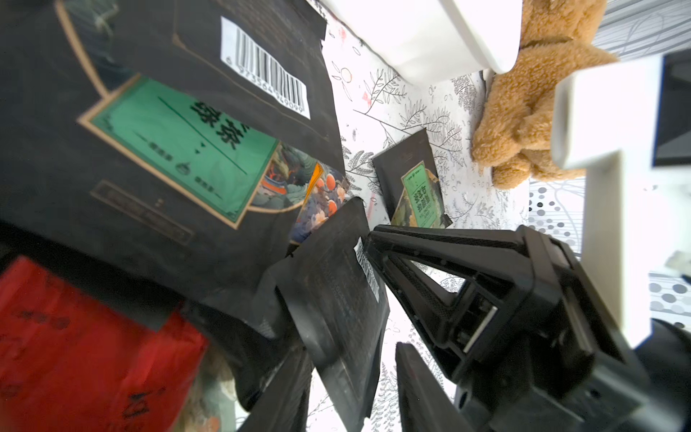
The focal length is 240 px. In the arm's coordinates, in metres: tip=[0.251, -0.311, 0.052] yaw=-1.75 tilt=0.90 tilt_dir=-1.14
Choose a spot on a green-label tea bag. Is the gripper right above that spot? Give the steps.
Green-label tea bag: at (414, 188)
Going straight down, the gripper lands at: (341, 350)
Error right in the picture ≈ 0.109 m
Error up in the picture ≈ 0.073 m
Picture right, in the arm's axes = (cos(yaw), sin(yaw)) = (cos(-1.75), sin(-1.75)) = (-0.178, -0.984)
Picture up, in the arm's axes = (-sin(yaw), cos(yaw)) = (0.984, -0.178)
Move = error right · picture right + error up · picture up = 0.109 · (-0.178, -0.984) + 0.073 · (0.984, -0.178) = (0.052, -0.120) m
New position = tip + move = (0.251, -0.311) + (0.052, -0.120) = (0.303, -0.431) m
Length of the move = √(0.052² + (-0.120)²) = 0.131 m
Lined up (within 0.02 m)? 0.131 ≥ 0.02, so no
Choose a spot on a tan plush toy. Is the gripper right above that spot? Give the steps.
Tan plush toy: at (524, 112)
Going straight down, the gripper lands at: (341, 350)
Error right in the picture ≈ 0.248 m
Error up in the picture ≈ 0.156 m
Picture right, in the arm's axes = (cos(yaw), sin(yaw)) = (cos(-1.75), sin(-1.75)) = (-0.178, -0.984)
Picture up, in the arm's axes = (-sin(yaw), cos(yaw)) = (0.984, -0.178)
Move = error right · picture right + error up · picture up = 0.248 · (-0.178, -0.984) + 0.156 · (0.984, -0.178) = (0.109, -0.272) m
New position = tip + move = (0.251, -0.311) + (0.109, -0.272) = (0.360, -0.583) m
Length of the move = √(0.109² + (-0.272)²) = 0.293 m
Lined up (within 0.02 m)? 0.293 ≥ 0.02, so no
